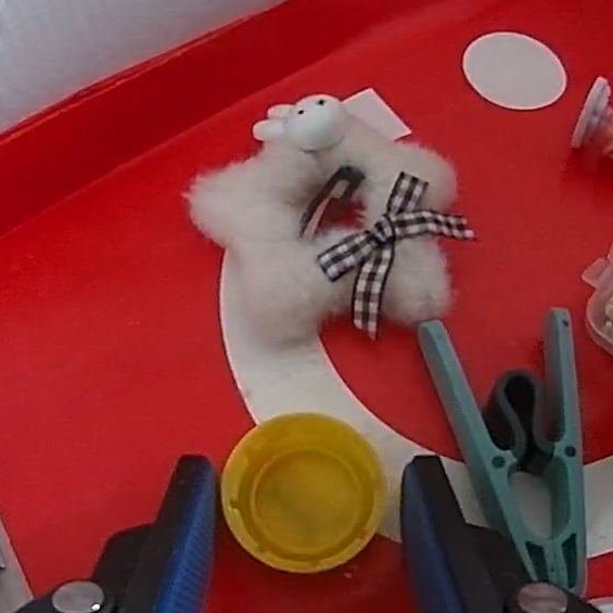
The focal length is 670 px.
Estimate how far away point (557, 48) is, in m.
0.19
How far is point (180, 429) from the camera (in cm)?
13.7
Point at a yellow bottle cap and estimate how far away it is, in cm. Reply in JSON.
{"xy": [303, 505], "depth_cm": 12.5}
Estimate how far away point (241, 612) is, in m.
0.12
